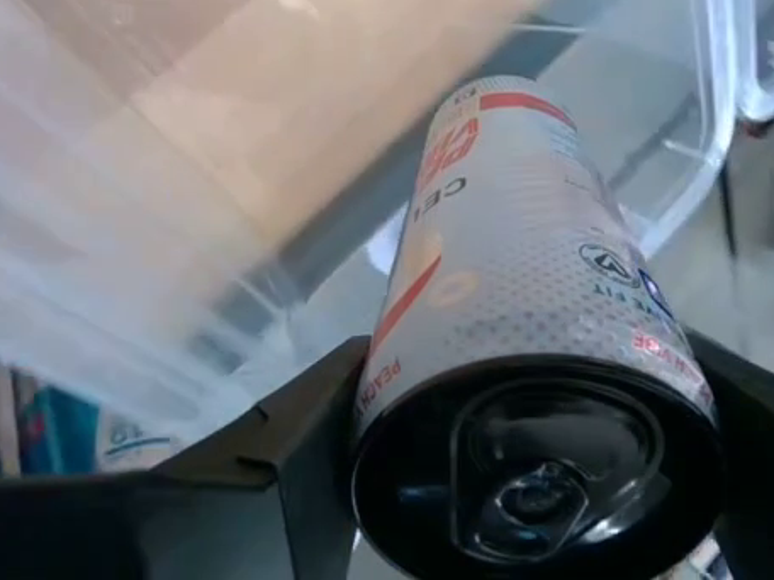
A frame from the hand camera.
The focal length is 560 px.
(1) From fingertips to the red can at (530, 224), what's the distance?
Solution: 2.9 cm
